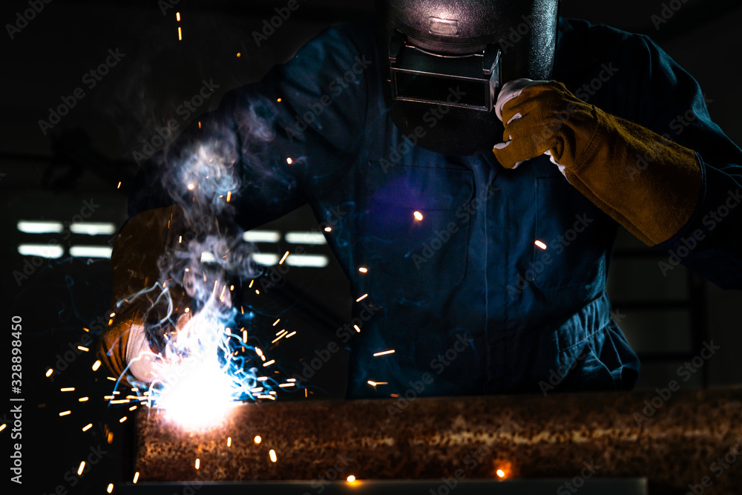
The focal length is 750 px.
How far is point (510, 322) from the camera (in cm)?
95.7
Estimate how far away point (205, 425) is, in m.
0.79
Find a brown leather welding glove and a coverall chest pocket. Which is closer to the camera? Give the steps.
Brown leather welding glove: pixel (602, 158), depth ~ 84.6 cm
Coverall chest pocket: pixel (417, 225), depth ~ 98.7 cm
Comparison: 84.6 < 98.7
Closer to the camera: brown leather welding glove
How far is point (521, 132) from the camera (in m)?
0.85
